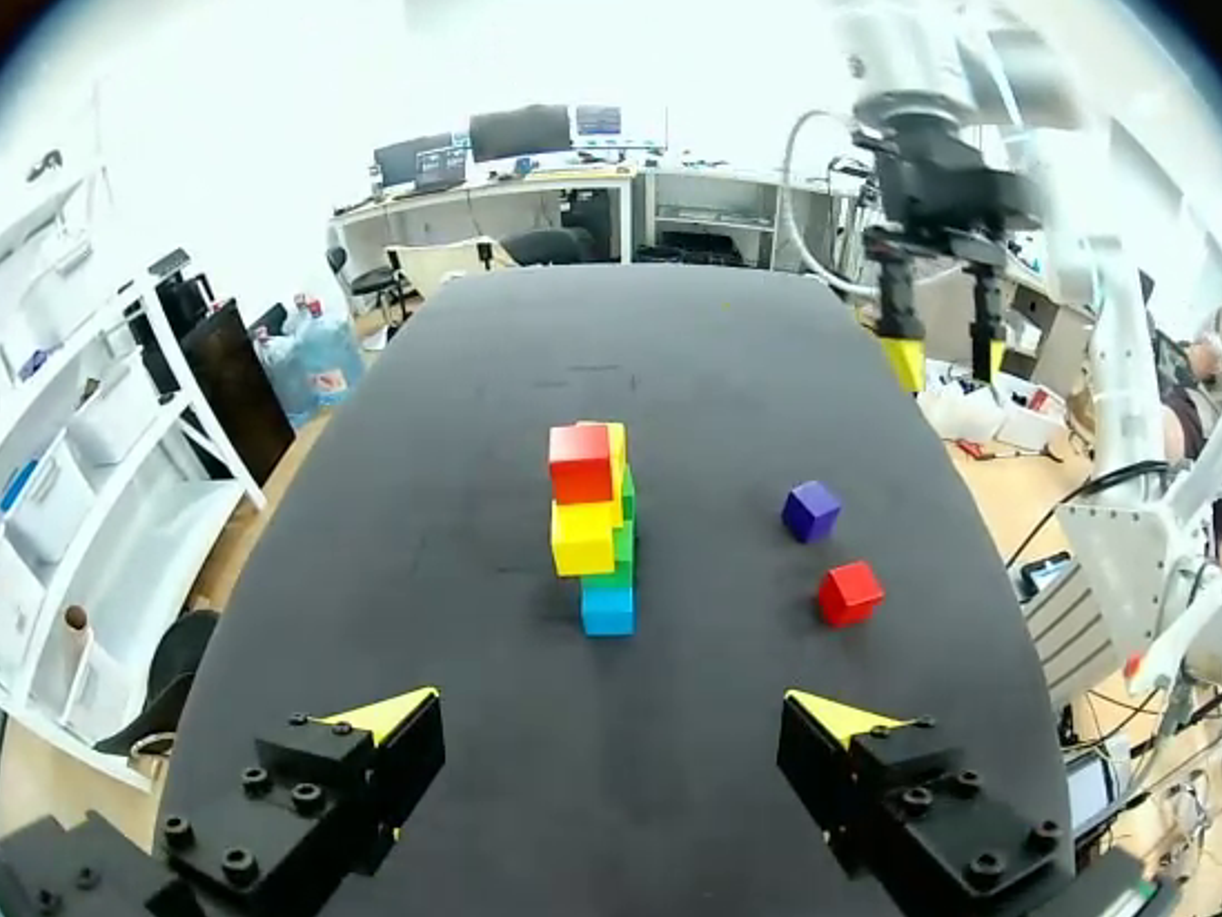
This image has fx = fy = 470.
[request] What's the grasp width for the yellow cube @ (579,537)? (Unit: cm) Tell me briefly.
[reply] That'd be about 3.0 centimetres.
[request] Let me know whether the red cube @ (579,448) exceeds 6 centimetres in width. True or false?
[reply] False
[request] I'd like the distance from the camera to the red cube @ (579,448). (Unit: cm) Tell me briefly.
[reply] Roughly 22.9 centimetres.
[request] Depth reading at the purple cube @ (813,510)? (Unit: cm) Tell me briefly.
[reply] Somewhere near 31.4 centimetres.
